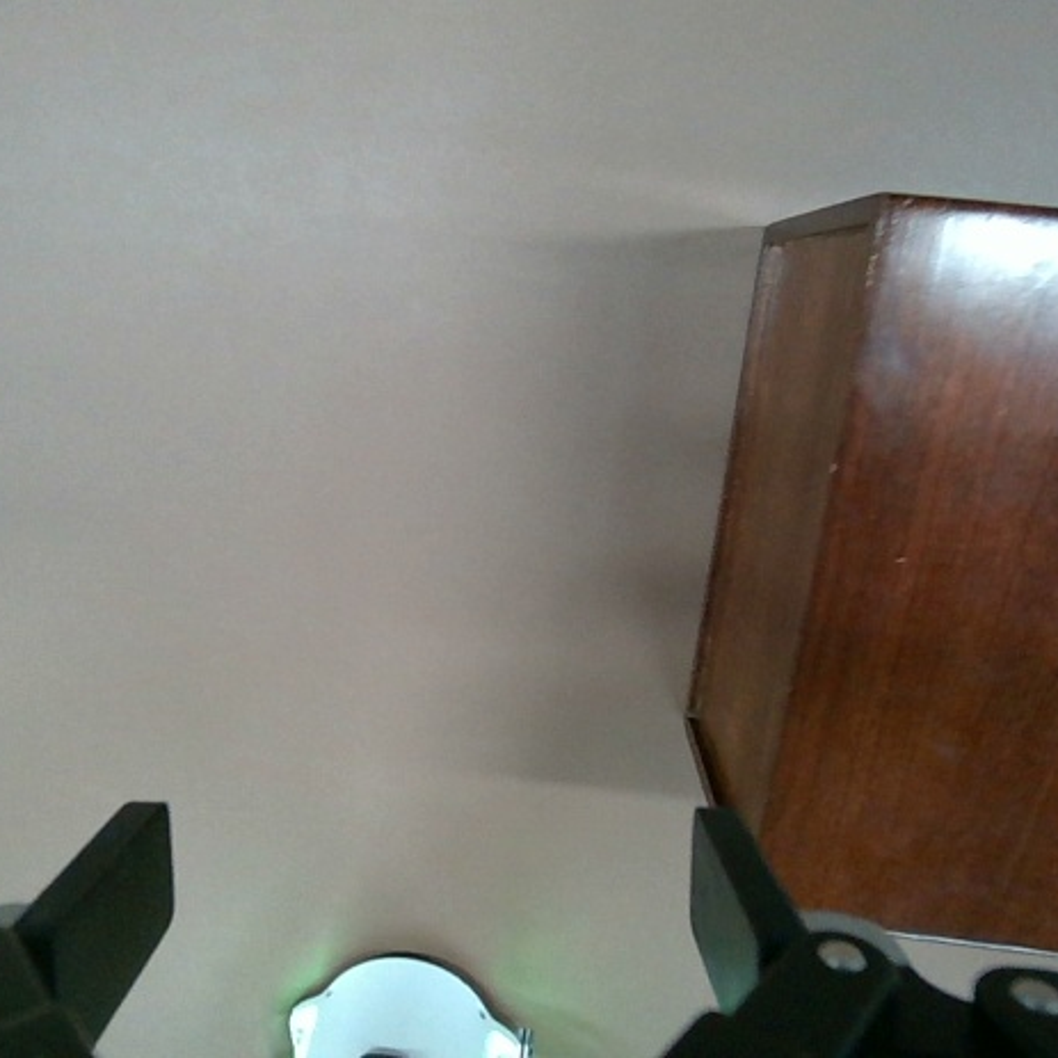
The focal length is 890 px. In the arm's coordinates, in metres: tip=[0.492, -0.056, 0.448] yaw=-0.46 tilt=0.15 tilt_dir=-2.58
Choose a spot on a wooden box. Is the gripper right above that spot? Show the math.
Wooden box: at (949, 714)
Where the gripper would land: (523, 468)
Error right in the image ≈ 0.203 m
Error up in the image ≈ -0.081 m
Image right, in the arm's axes = (cos(yaw), sin(yaw)) = (cos(-0.46), sin(-0.46)) = (0.896, -0.444)
Image up, in the arm's axes = (-sin(yaw), cos(yaw)) = (0.444, 0.896)
Move = error right * image right + error up * image up = 0.203 * (0.896, -0.444) + (-0.081) * (0.444, 0.896) = (0.146, -0.163) m
New position = tip + move = (0.492, -0.056) + (0.146, -0.163) = (0.638, -0.219) m
Distance to move = sqrt(0.146^2 + (-0.163)^2) = 0.219 m
Lined up (within 0.02 m)? 0.219 >= 0.02, so no
